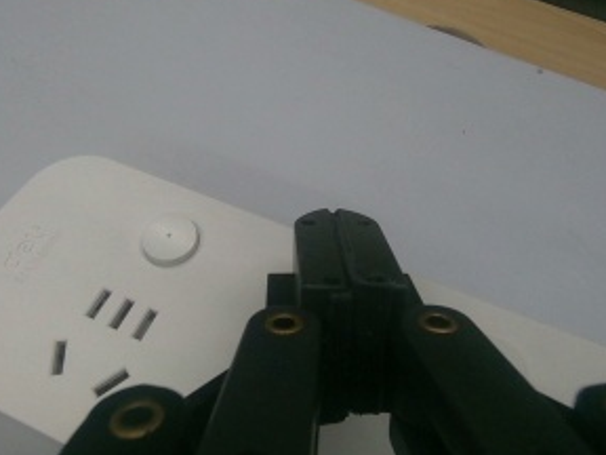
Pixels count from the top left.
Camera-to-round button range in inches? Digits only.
4.5
